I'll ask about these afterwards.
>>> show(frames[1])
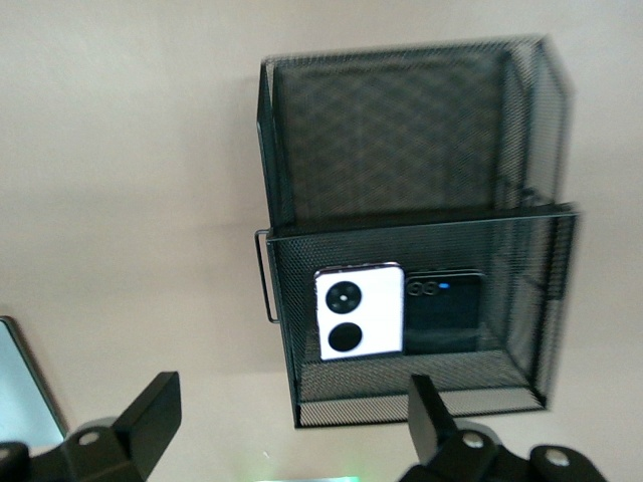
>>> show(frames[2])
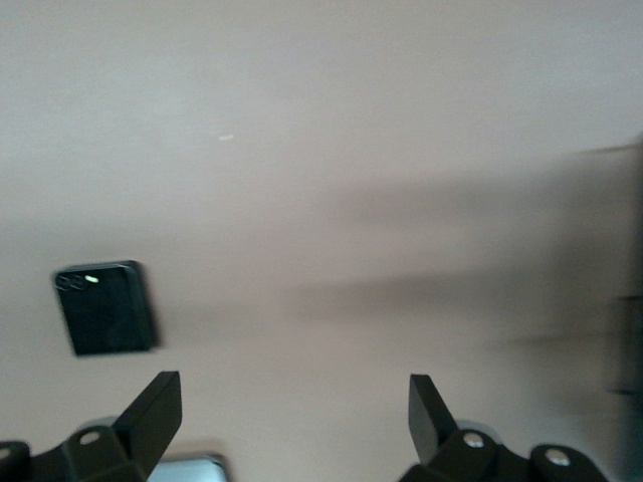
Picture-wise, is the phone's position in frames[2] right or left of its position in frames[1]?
left
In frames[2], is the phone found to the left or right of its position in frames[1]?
left
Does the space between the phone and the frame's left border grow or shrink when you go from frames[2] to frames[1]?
grow
